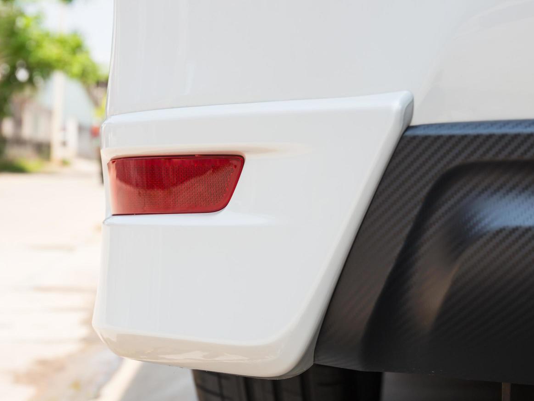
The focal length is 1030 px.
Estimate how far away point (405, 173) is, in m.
0.92
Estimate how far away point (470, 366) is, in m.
0.94
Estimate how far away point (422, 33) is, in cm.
91.5
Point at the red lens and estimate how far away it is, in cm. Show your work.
Location: (173, 184)
Edges: (111, 188), (239, 177)
Span in pixels = sqrt((239 - 111)**2 + (188 - 177)**2) = 128 px
Physical span ~ 12.5 cm
Depth = focal length * physical span / span in pixels = 1030 * 12.5 / 128 = 100.6 cm
